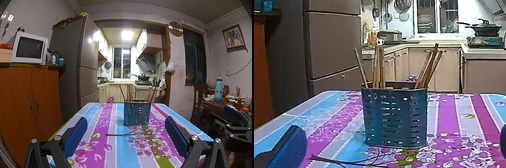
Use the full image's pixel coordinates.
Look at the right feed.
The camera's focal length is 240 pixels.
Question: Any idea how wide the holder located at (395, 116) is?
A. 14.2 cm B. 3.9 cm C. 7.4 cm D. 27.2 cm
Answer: A

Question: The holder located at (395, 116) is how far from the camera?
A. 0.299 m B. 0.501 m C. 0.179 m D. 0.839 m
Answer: B

